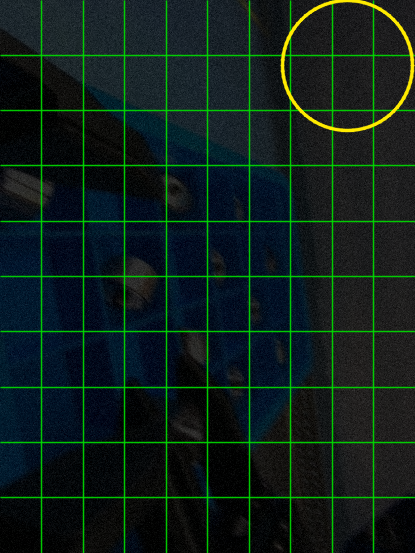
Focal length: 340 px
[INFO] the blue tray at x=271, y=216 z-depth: 15.0 inches
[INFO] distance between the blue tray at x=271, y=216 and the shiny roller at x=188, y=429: 11.4 inches
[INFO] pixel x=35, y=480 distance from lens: 2.9 inches
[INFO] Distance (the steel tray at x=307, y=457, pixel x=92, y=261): 19.2 inches
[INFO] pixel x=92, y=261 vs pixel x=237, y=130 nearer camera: pixel x=92, y=261
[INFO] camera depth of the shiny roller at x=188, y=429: 5.4 inches
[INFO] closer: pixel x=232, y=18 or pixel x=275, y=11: pixel x=232, y=18
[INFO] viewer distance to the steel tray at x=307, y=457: 20.0 inches
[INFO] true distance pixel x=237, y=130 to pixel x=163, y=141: 10.0 inches
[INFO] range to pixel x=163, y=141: 7.8 inches
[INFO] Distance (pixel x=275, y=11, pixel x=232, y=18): 8.4 inches
